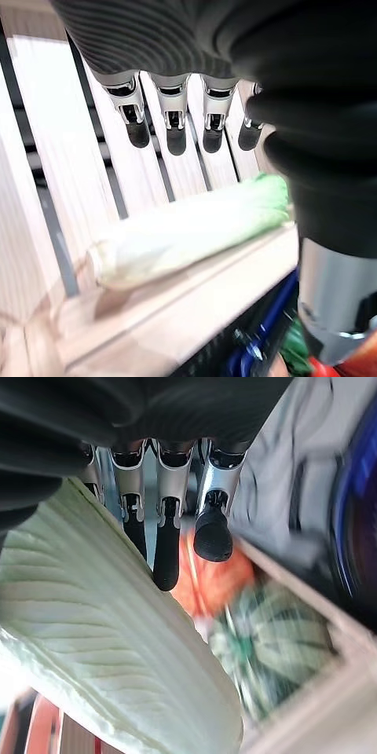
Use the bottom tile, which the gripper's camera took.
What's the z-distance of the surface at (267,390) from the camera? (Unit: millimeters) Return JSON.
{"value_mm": 66}
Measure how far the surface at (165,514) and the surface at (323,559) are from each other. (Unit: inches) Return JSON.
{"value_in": 20.0}
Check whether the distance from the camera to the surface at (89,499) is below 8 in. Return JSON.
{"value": true}
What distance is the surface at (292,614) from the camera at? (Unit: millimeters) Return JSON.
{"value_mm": 463}
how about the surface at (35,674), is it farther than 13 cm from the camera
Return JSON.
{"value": false}
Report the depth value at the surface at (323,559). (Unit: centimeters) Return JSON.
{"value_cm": 55.6}
